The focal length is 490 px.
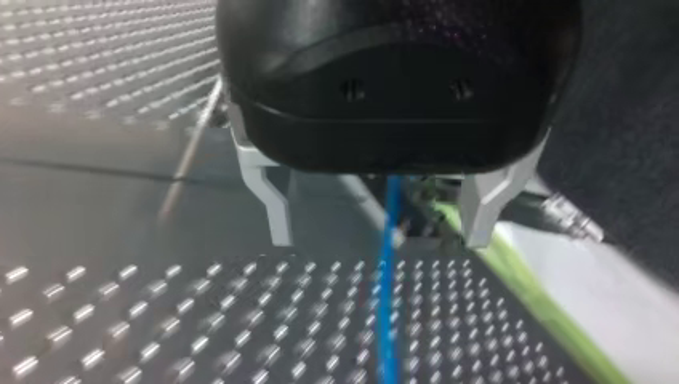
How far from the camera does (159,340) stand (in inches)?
7.44

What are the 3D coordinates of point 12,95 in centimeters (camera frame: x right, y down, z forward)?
(-17.8, -6.0, 26.0)

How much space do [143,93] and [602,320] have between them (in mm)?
419

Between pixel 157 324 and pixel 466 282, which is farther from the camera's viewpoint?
pixel 466 282

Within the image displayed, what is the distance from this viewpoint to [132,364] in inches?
6.90

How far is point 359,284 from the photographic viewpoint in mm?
287

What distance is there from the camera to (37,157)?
0.233 metres

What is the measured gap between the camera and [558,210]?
68.6cm

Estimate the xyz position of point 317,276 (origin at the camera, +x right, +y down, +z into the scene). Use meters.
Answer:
(-0.015, 0.039, 0.272)

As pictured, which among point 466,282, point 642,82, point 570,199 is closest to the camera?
point 466,282

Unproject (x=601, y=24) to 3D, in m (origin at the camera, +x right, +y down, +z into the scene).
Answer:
(0.368, -0.262, 0.702)

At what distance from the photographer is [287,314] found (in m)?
0.236

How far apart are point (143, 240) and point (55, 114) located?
0.332 feet

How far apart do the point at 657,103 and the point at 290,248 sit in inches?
22.24

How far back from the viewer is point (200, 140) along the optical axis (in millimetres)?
323

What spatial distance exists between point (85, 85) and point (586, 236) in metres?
0.601

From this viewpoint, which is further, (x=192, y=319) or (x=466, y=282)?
(x=466, y=282)

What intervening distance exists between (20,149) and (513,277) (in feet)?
1.157

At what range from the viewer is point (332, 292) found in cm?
26.8

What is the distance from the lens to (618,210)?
0.644 meters

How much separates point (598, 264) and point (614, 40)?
33.1 cm

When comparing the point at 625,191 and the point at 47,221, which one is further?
the point at 625,191

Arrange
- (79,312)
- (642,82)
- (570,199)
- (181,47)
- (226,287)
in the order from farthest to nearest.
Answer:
(570,199) → (642,82) → (181,47) → (226,287) → (79,312)
